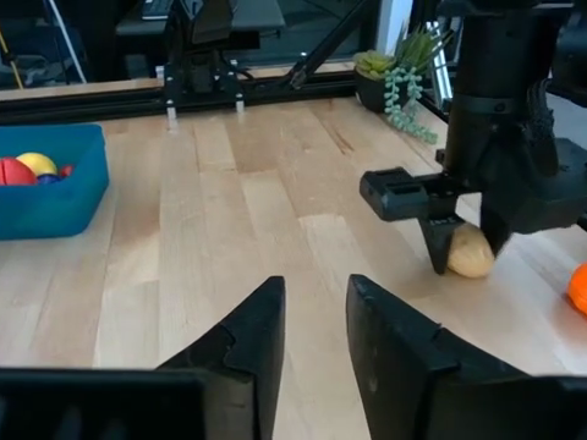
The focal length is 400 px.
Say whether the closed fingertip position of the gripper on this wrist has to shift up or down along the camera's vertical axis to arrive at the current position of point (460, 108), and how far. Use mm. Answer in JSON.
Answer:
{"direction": "up", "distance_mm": 101}

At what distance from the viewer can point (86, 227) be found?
1.296 ft

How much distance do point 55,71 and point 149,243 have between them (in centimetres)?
239.1

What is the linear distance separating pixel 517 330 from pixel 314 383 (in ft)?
0.54

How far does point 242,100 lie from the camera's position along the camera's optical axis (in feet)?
2.02

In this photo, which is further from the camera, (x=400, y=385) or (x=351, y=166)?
(x=351, y=166)

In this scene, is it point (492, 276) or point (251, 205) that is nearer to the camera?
point (492, 276)

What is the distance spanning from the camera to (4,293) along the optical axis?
0.32m

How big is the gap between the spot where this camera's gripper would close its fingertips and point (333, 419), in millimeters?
177

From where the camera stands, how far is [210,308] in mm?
318

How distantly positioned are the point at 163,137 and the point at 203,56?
5.63 inches

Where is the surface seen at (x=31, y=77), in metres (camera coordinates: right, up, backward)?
(-1.430, 0.777, -2.101)

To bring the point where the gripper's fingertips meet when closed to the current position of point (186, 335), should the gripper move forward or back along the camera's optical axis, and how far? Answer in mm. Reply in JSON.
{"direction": "forward", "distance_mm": 187}

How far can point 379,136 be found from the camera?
0.56 metres

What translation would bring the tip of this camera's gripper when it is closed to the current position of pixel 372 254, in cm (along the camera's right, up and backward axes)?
(6.7, -1.2, -26.2)

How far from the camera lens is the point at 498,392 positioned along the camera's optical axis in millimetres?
44

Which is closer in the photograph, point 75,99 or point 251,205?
point 251,205

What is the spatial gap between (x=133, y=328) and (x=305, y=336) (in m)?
0.13

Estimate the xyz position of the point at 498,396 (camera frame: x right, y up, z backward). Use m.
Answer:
(0.022, -0.019, -0.044)

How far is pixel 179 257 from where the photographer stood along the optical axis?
14.32 inches

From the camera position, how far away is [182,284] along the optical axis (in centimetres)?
33.7

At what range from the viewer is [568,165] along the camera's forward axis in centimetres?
26.3

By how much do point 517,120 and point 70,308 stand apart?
14.43 inches

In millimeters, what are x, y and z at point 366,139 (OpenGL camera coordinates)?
(101, 111, -556)

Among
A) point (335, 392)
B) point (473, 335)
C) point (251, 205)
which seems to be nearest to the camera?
point (335, 392)

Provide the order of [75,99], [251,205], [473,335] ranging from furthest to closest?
1. [75,99]
2. [251,205]
3. [473,335]

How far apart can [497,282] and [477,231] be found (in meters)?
0.05
